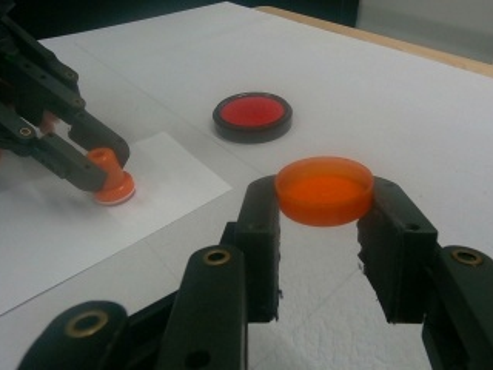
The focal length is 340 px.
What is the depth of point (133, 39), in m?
0.472
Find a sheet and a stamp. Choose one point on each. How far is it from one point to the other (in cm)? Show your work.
Sheet: pixel (57, 224), depth ≈ 20.8 cm
Stamp: pixel (110, 181), depth ≈ 21.1 cm
Gap in the image plane ≈ 4.2 cm
Depth gap = 21.1 - 20.8 = 0.3 cm
Total distance = √(gap in the image plane² + depth gap²) = √(4.2² + 0.3²) = 4.2 cm
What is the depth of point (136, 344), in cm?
6.2
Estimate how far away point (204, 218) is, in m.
0.213
